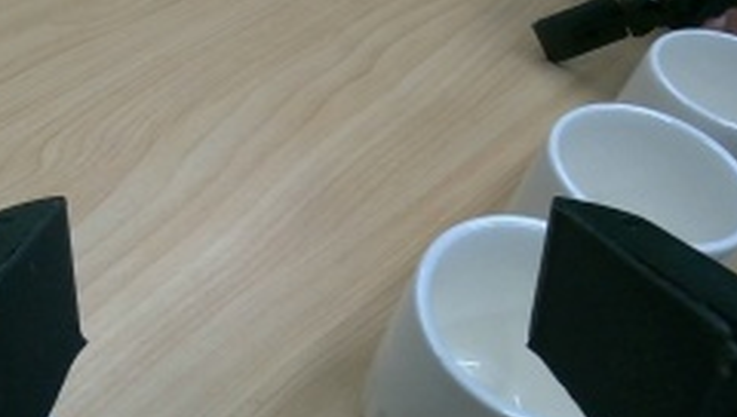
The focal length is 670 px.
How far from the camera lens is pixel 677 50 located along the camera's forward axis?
0.910 feet

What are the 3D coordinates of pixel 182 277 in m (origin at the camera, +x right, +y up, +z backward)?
(-0.067, -0.025, -0.234)

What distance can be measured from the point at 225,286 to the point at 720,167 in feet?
0.54

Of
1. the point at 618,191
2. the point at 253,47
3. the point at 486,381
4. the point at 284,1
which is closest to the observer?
the point at 486,381

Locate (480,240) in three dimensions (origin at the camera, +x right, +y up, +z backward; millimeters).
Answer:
(29, -9, -185)

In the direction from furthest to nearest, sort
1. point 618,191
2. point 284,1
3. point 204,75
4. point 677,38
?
point 284,1 > point 204,75 > point 677,38 > point 618,191

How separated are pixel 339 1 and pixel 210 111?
0.393ft

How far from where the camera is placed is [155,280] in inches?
9.07

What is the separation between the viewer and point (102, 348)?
8.19 inches

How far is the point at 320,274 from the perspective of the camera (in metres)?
0.25

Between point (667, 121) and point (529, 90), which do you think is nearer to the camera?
point (667, 121)

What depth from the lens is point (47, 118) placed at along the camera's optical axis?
0.896 ft

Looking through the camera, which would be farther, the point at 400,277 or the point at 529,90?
the point at 529,90

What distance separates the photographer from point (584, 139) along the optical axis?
23.5 cm

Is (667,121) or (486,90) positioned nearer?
(667,121)

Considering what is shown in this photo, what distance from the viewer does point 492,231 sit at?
18.4 cm

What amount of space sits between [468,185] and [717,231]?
101 mm

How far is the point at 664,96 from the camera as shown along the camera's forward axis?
0.25m

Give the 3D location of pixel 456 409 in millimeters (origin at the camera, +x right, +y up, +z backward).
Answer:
(20, -47, -156)

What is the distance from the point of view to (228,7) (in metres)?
0.35

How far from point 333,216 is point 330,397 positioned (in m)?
0.08

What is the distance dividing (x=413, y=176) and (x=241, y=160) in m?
0.07

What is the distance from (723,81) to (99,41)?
10.58 inches
